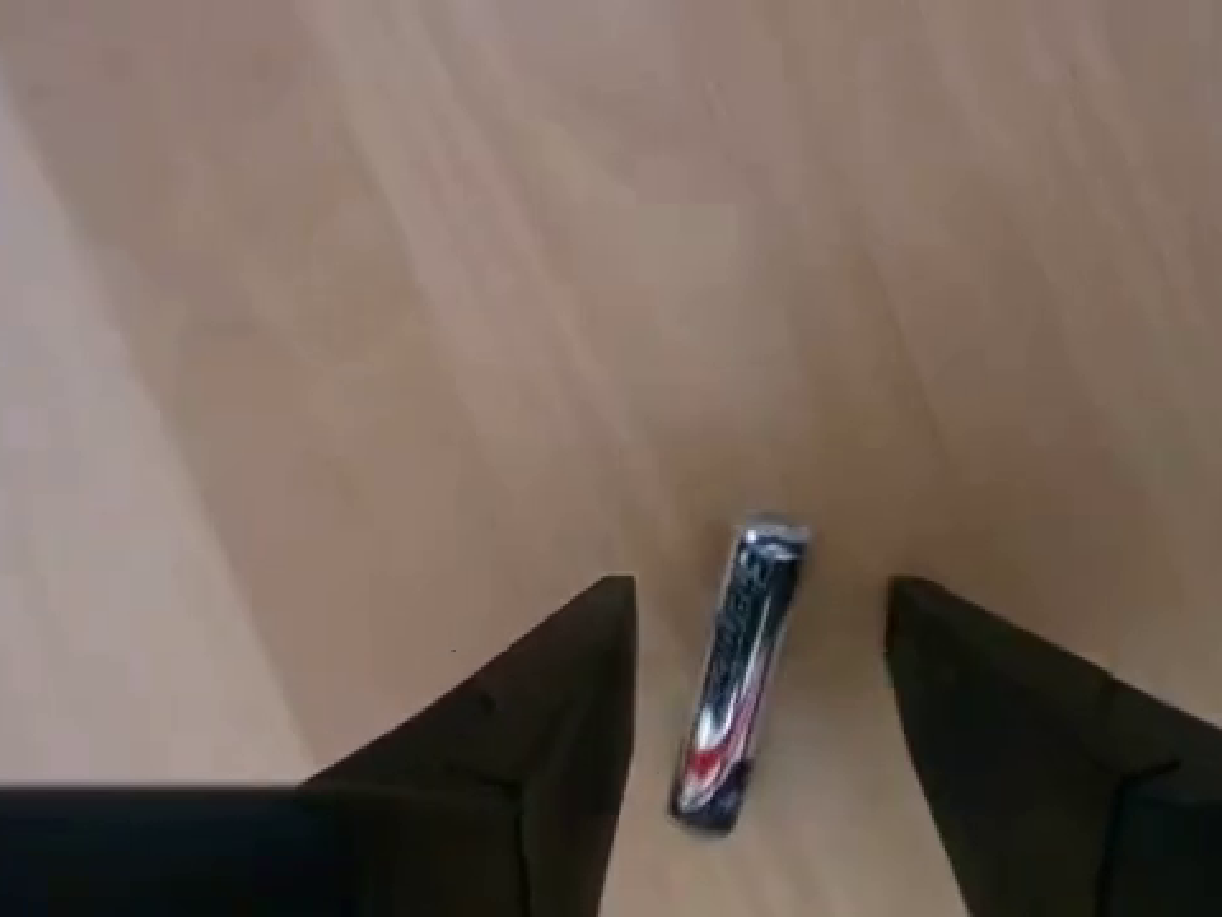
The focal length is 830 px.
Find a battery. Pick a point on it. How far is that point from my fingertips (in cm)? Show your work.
Where the fingertips would meet: pixel (784, 612), depth ≈ 11.0 cm
Battery: pixel (731, 668), depth ≈ 11.2 cm
Ahead = object depth - fingertip depth = 11.2 - 11.0 = 0.2 cm
Right of the fingertips ≈ -0.7 cm
Down from the fingertips ≈ 0.8 cm
Straight-line distance = √(ahead² + right² + down²) = √(0.2² + (-0.7)² + 0.8²) = 1.1 cm
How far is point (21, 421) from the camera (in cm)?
12.8
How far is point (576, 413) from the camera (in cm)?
11.3
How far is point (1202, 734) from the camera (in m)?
0.064
